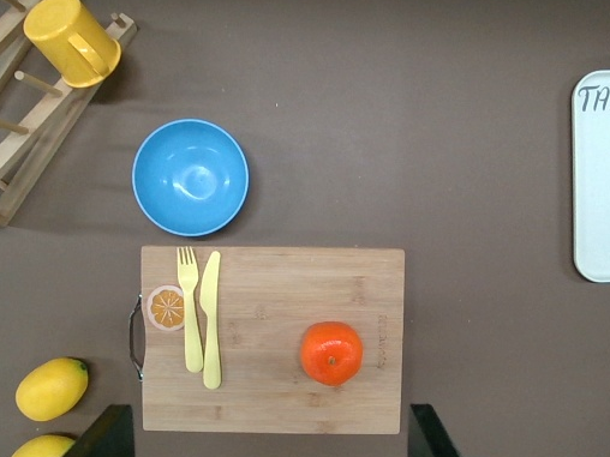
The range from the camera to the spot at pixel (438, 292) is 59.4 cm.
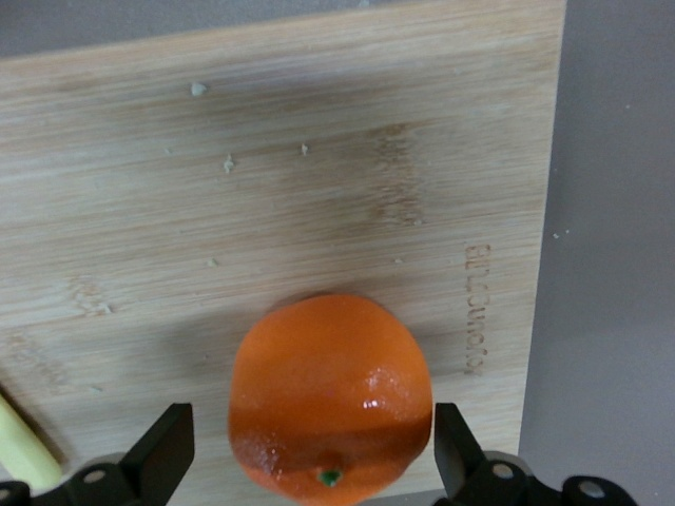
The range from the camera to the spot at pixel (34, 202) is 13.8 cm.
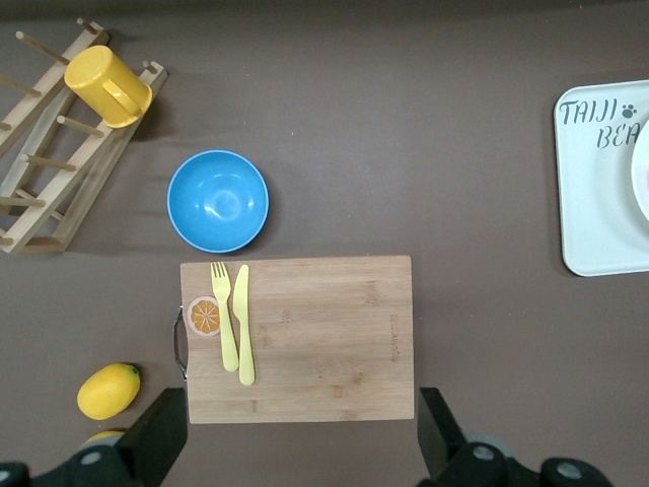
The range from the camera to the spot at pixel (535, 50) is 54.7 cm.
